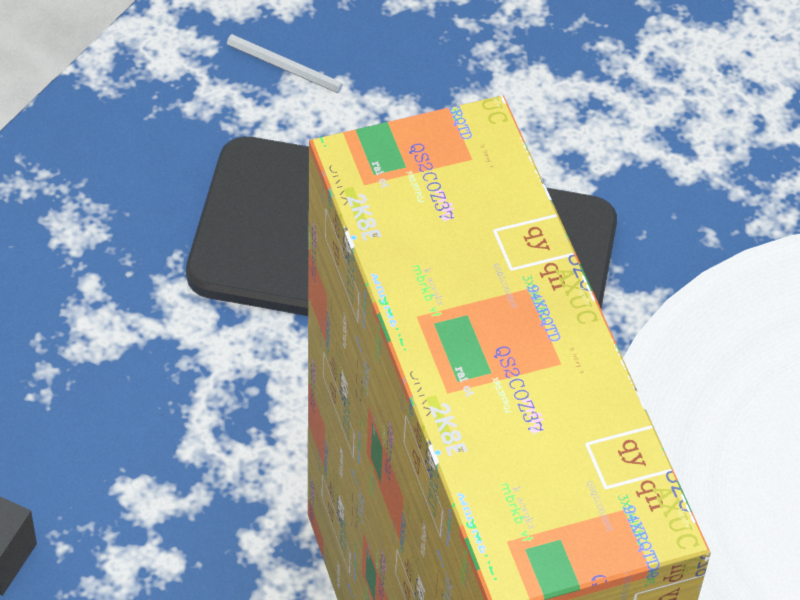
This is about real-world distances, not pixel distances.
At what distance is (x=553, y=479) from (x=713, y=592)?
8.37 inches

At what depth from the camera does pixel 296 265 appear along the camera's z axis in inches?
34.19

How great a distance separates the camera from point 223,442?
0.835 meters

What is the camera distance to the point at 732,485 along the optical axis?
827 millimetres

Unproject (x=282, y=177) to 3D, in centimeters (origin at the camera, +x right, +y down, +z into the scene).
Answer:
(-4.2, -4.4, 89.1)

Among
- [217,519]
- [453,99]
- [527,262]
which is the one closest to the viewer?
[527,262]

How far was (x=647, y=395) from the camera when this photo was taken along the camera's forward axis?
32.78 inches

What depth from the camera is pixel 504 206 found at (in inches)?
25.46

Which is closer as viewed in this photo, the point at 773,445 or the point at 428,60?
the point at 773,445

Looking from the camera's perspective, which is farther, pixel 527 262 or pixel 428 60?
pixel 428 60

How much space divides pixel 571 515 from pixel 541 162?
13.09 inches

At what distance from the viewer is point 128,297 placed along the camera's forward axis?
0.868 metres

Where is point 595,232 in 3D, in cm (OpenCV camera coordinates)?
(7.0, -2.4, 88.1)

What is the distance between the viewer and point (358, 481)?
27.97 inches

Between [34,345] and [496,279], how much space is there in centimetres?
27.0

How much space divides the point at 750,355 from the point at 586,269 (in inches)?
2.59

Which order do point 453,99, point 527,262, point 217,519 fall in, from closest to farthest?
point 527,262 < point 217,519 < point 453,99

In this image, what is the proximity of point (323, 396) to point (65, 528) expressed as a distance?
0.419ft

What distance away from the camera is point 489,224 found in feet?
2.110

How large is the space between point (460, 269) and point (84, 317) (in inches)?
10.27

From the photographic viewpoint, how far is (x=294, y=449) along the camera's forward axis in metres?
0.834

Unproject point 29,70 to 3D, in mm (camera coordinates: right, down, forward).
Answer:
(-270, -167, 1802)

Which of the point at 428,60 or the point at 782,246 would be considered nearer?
the point at 782,246
